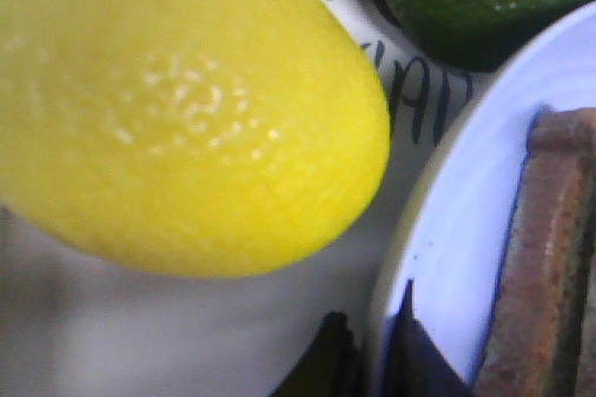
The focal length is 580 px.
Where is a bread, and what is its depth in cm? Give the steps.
Pixel: (524, 379)
Edge pixels: (503, 269), (585, 284)
Span in pixels = sqrt((585 - 503)^2 + (284 - 269)^2) = 83 px
Physical span: about 2.2 cm
Depth = focal length * physical span / span in pixels = 580 * 2.2 / 83 = 15.4 cm
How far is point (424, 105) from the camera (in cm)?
19.3
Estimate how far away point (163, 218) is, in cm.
8.6
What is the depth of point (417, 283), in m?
0.15
